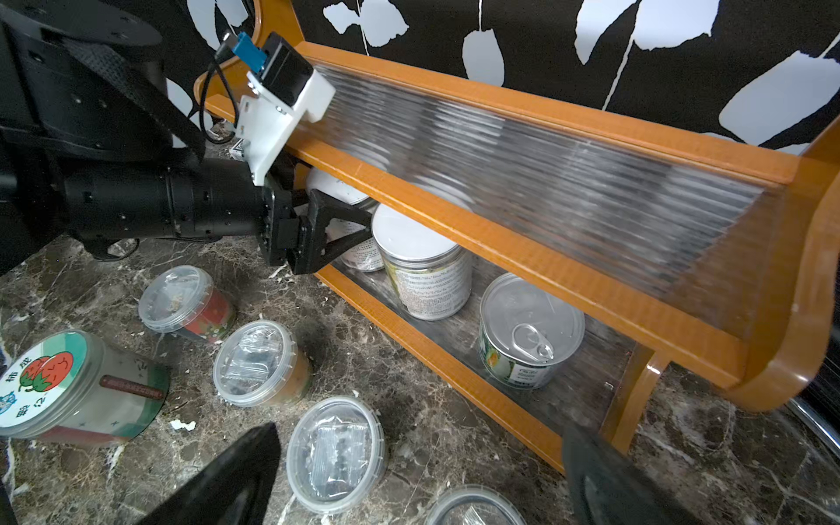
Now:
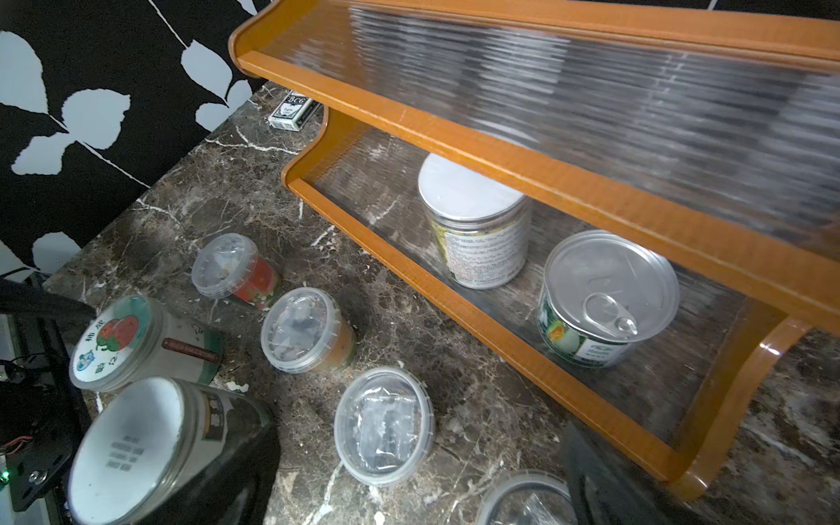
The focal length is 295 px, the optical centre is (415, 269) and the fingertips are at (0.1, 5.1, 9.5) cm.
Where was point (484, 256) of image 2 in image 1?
[431, 291]
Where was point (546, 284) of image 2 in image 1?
[482, 316]
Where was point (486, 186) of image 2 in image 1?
[431, 231]
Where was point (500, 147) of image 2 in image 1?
[438, 204]
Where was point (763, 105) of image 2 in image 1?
[649, 178]
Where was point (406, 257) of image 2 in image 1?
[363, 290]
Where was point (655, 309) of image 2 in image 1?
[567, 337]
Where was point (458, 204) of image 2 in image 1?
[406, 246]
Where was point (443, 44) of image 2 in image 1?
[398, 110]
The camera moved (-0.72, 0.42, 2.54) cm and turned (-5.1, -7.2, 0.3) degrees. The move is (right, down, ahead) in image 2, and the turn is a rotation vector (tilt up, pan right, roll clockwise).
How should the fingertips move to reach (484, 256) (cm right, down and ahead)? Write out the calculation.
In image 1: (431, 291)
Lens distortion: small
With the camera's turn undone = (431, 291) rotated by (5.1, 7.2, -0.3) degrees = (469, 265)
Shift in x = 469 - 484 = -15 px
Pixels from centre = 469 - 415 = 54 px
Depth = (focal length * move right - pixels from centre * move ahead) / shift = (295 * (-0.72) - 54 * 2.54) / (-15) = (-212.4 - 137.16) / (-15) = -349.56 / (-15) = 23.3 cm
Right of the camera = (x - centre x) * depth / focal length = (484 - 415) * 23.3 / 295 = 5.4 cm
Down from the camera = (y - centre y) * depth / focal length = (256 - 269) * 23.3 / 295 = -1.0 cm
Offset = (right, down, depth) - fingertips = (5.4, -1.0, 23.3) - (0.1, 5.1, 9.5) = (5.3, -6.1, 13.8) cm
If I closed now, would that point be between the fingertips? no
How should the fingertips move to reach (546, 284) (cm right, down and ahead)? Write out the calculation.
In image 1: (482, 316)
Lens distortion: small
With the camera's turn undone = (482, 316) rotated by (5.1, 7.2, -0.3) degrees = (522, 290)
Shift in x = 522 - 546 = -24 px
Pixels from centre = 522 - 415 = 107 px
Depth = (focal length * move right - pixels from centre * move ahead) / shift = (295 * (-0.72) - 107 * 2.54) / (-24) = (-212.4 - 271.78) / (-24) = -484.18 / (-24) = 20.2 cm
Right of the camera = (x - centre x) * depth / focal length = (546 - 415) * 20.2 / 295 = 9.0 cm
Down from the camera = (y - centre y) * depth / focal length = (284 - 269) * 20.2 / 295 = 1.0 cm
Offset = (right, down, depth) - fingertips = (9.0, 1.0, 20.2) - (0.1, 5.1, 9.5) = (8.9, -4.1, 10.7) cm
If I closed now, would that point be between the fingertips? no
